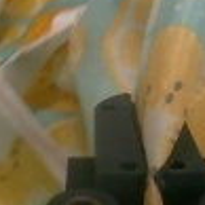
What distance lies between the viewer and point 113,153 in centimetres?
8.3

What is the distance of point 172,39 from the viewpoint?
9.5 cm

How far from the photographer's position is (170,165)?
82mm

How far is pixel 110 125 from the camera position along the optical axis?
9.1 centimetres

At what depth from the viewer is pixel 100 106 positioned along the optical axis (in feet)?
0.321
